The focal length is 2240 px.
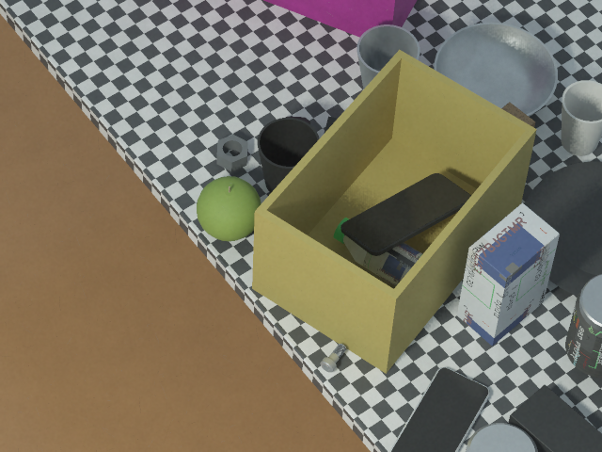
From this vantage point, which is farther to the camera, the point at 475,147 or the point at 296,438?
the point at 296,438

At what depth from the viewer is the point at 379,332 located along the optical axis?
2634 mm

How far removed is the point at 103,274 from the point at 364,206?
80.6 centimetres

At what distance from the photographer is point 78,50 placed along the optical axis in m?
2.95

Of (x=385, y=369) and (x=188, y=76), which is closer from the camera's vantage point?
(x=385, y=369)

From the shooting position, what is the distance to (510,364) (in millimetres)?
2708

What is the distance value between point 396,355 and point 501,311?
0.14 m

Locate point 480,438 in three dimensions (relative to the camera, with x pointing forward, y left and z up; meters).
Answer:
(2.612, -0.209, -0.247)

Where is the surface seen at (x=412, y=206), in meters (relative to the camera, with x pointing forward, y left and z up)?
(2.758, -0.137, 0.024)

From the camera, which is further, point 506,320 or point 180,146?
point 180,146

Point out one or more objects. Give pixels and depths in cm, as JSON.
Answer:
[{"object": "cup", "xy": [581, 117], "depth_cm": 289.1}]

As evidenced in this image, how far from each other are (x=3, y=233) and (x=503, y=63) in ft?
3.21

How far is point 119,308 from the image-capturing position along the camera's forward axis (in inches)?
137.38

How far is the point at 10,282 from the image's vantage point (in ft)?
11.51

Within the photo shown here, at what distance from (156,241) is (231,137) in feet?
2.40

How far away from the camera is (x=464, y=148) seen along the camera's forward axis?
279.9 cm

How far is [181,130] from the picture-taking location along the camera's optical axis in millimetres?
2884

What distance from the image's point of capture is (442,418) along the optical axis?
8.710 feet
